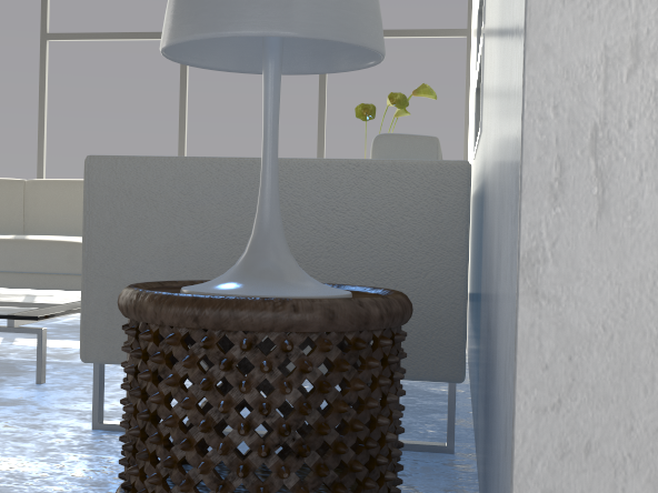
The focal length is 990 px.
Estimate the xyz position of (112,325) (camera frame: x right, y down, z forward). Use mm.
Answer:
(-453, 167, 2044)

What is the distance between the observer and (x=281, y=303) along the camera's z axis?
1.31 metres

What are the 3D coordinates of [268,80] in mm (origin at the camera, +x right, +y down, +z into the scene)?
(-93, -255, 1508)

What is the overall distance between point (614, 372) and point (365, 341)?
563 mm

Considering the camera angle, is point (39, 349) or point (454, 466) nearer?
point (454, 466)

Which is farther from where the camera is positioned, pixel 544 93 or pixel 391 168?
pixel 391 168

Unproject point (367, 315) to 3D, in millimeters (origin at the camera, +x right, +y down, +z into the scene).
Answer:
(52, 95, 1357)

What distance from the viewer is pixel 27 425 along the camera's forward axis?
212cm

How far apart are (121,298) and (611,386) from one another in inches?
31.6

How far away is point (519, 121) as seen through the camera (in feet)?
2.87

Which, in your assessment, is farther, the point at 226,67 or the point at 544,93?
the point at 226,67

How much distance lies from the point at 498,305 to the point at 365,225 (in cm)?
80

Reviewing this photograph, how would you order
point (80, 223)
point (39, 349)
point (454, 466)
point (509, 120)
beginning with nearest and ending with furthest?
point (509, 120) < point (454, 466) < point (39, 349) < point (80, 223)

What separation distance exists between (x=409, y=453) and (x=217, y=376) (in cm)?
78

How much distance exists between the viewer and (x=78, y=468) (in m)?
1.78

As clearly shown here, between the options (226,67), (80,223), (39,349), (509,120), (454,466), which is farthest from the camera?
(80,223)

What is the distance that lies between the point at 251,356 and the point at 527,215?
22.4 inches

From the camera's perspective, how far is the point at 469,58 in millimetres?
6440

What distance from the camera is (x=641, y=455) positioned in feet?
2.76

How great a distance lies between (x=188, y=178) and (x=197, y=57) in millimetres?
441

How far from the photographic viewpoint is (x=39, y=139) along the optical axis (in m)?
6.82

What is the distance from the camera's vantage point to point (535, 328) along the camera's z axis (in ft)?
2.79

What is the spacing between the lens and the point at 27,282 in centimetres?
418
